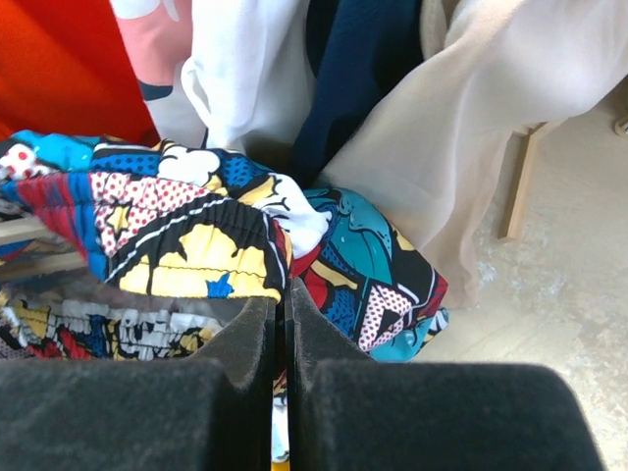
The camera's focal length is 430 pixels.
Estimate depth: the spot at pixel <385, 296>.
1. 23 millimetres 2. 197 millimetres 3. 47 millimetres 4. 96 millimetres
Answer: 2
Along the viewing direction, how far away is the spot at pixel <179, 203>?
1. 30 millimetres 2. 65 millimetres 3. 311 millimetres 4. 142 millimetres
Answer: 4
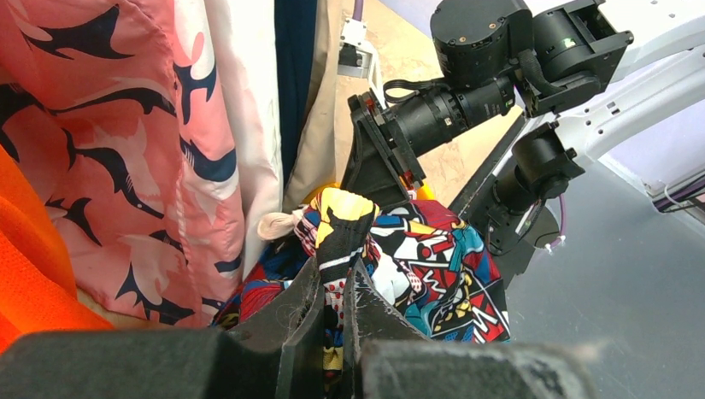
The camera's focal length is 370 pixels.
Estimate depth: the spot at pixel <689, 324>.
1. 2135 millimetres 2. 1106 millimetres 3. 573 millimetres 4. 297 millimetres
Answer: 3
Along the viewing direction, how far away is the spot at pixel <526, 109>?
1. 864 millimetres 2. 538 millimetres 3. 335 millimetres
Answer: 3
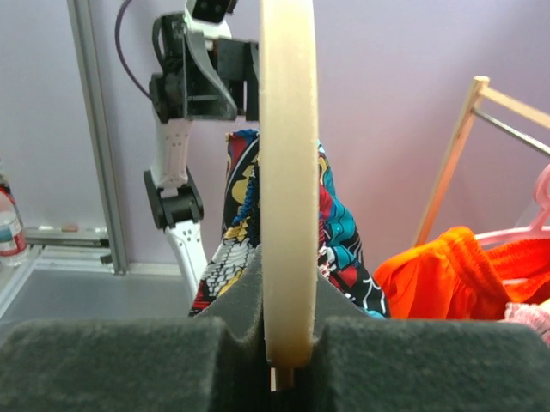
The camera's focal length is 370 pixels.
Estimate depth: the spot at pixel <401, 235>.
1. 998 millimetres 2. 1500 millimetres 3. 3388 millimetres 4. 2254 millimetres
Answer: 1
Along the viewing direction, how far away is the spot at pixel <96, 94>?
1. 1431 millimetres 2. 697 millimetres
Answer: 2
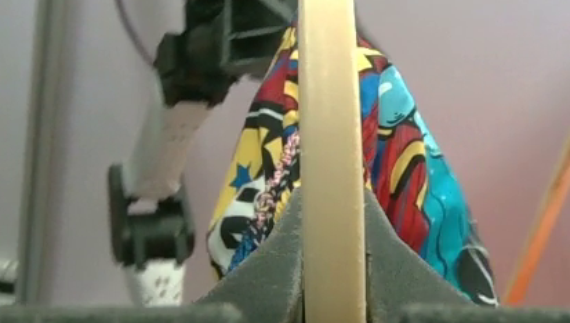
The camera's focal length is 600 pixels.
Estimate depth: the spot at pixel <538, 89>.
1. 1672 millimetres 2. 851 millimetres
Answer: 2
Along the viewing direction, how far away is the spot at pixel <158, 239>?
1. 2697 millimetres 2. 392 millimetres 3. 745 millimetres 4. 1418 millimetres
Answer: 3
